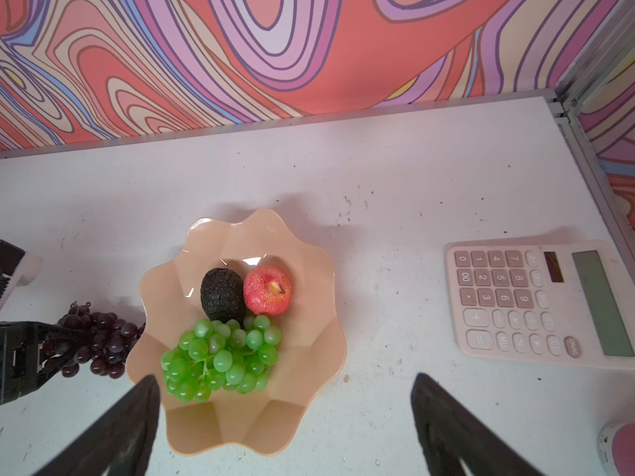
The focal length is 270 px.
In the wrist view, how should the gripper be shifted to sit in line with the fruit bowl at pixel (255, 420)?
Approximately 34 millimeters left and 202 millimeters down.
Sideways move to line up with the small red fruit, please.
26 millimeters left, more or less.
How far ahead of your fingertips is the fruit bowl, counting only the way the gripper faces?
Looks like 111 millimeters.
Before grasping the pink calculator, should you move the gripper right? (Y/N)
Y
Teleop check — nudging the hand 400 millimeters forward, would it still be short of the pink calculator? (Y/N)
N
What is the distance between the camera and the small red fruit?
Around 322 millimeters.
